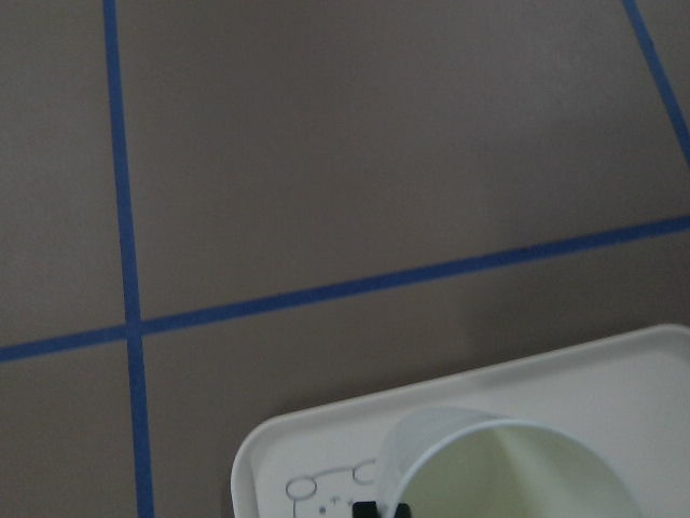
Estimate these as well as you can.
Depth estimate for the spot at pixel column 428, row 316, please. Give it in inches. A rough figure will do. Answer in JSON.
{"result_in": 12}
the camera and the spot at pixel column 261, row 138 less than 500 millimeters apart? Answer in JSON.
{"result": true}
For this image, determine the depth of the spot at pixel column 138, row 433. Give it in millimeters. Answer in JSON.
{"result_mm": 296}
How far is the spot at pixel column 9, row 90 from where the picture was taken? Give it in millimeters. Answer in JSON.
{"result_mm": 354}
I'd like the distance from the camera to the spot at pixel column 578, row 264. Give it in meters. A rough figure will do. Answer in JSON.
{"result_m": 0.32}
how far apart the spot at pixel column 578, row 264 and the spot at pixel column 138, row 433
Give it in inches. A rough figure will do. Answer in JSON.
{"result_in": 11}
